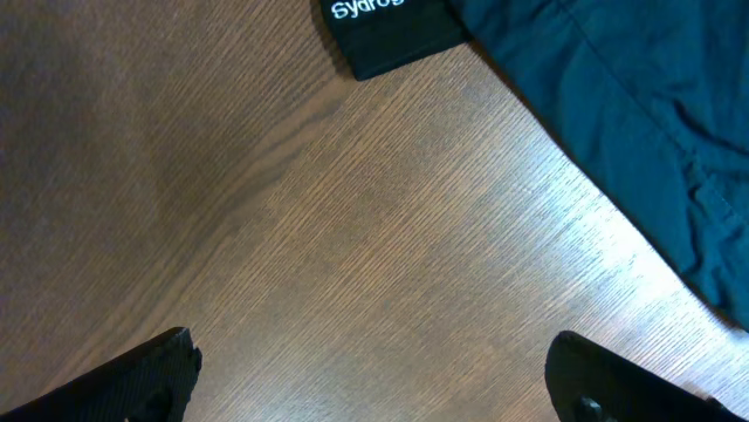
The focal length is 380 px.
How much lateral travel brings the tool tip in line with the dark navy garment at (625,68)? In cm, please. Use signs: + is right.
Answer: 14.3
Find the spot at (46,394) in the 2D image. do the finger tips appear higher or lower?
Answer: higher
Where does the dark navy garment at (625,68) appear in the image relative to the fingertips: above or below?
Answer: above
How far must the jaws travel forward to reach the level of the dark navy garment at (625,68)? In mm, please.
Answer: 155
